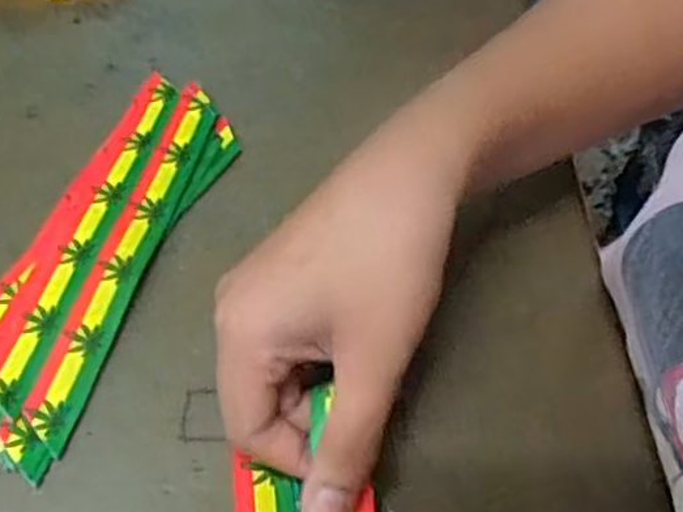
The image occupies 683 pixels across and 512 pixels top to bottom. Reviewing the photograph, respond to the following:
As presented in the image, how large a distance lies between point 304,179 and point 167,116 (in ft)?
0.23

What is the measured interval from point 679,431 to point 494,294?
98mm

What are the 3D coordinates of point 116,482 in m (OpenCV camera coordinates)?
(-0.080, 0.080, 0.287)

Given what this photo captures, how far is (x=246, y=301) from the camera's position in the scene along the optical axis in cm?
25.5

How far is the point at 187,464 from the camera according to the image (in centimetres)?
29.1

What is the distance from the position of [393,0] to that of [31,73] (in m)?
0.20

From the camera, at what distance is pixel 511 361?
0.32 metres

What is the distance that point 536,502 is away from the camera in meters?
0.29

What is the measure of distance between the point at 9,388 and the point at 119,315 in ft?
0.16

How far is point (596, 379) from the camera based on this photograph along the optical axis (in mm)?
317

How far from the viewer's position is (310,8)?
44.5 centimetres

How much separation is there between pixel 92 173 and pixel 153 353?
9.9 centimetres

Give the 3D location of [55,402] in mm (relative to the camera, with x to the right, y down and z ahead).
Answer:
(-106, 54, 299)

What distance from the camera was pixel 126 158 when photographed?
1.206ft

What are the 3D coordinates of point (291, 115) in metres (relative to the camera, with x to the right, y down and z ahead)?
(-0.025, -0.069, 0.405)

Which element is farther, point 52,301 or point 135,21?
point 135,21

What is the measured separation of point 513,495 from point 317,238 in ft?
0.38

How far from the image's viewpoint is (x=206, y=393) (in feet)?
1.01

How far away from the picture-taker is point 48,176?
373 millimetres
